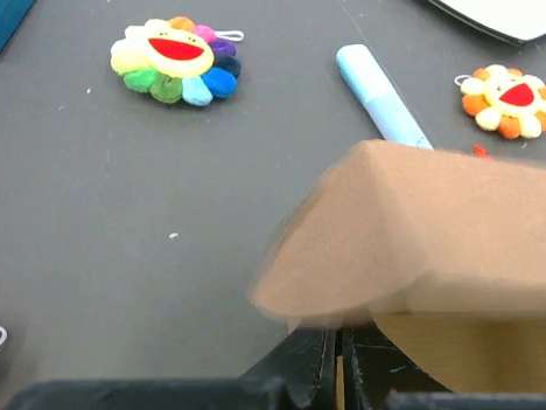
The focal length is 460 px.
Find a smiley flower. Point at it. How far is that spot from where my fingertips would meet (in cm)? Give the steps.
Where the fingertips would meet: pixel (340, 302), depth ≈ 14.9 cm
Smiley flower: pixel (174, 61), depth ≈ 25.3 cm
Ahead = object depth - fingertip depth = 25.3 - 14.9 = 10.4 cm
Right of the fingertips ≈ -9.2 cm
Down from the fingertips ≈ -12.1 cm
Straight-line distance = √(ahead² + right² + down²) = √(10.4² + (-9.2)² + (-12.1)²) = 18.4 cm
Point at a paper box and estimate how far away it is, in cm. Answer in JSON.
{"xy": [464, 251], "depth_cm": 7.7}
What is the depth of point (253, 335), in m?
0.21
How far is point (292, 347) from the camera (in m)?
0.10
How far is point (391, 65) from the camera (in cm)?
32.4
